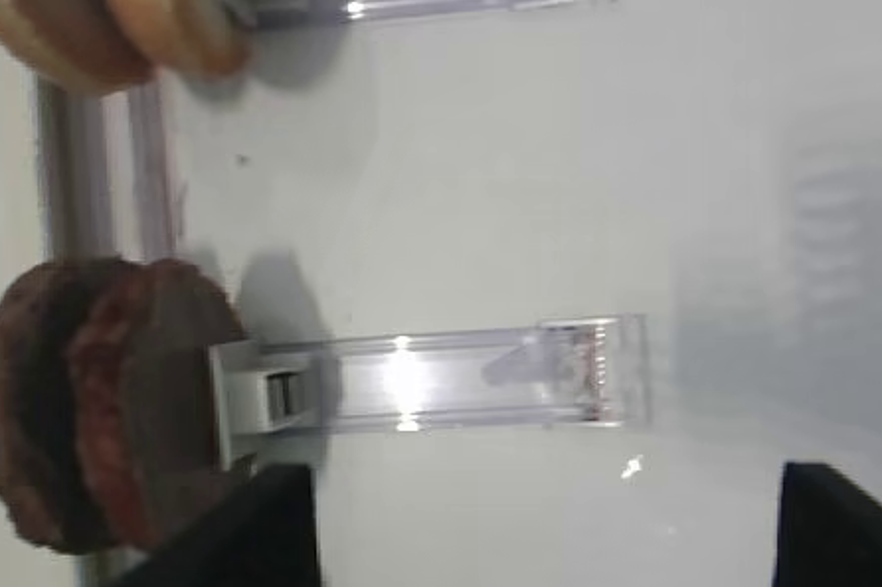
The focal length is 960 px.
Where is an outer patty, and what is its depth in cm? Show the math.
Location: (20, 384)
Edge pixels: (34, 542), (56, 264)
Size in pixels = √((56 - 34)² + (542 - 264)²) = 279 px
Actual size ≈ 8.0 cm
Distance from the camera = focal length × actual size / size in pixels = 960 × 8.0 / 279 = 27.5 cm
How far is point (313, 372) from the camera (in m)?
0.347
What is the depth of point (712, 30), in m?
0.329
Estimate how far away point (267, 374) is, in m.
0.314
